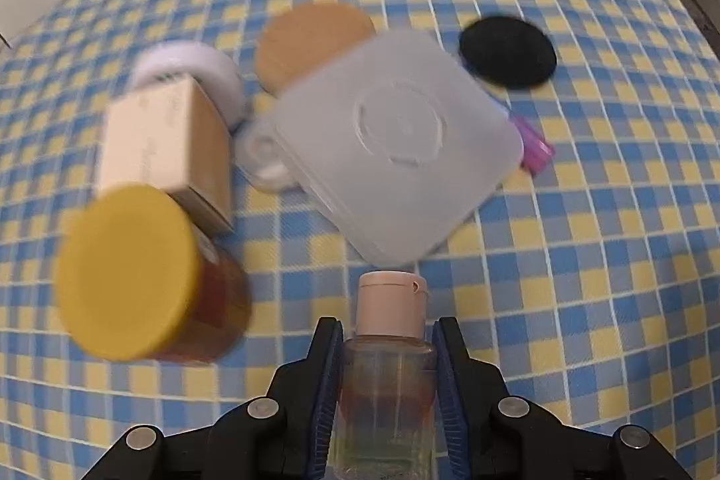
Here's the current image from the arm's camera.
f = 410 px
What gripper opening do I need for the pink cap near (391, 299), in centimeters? 2.1cm
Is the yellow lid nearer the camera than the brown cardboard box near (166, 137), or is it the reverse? the yellow lid
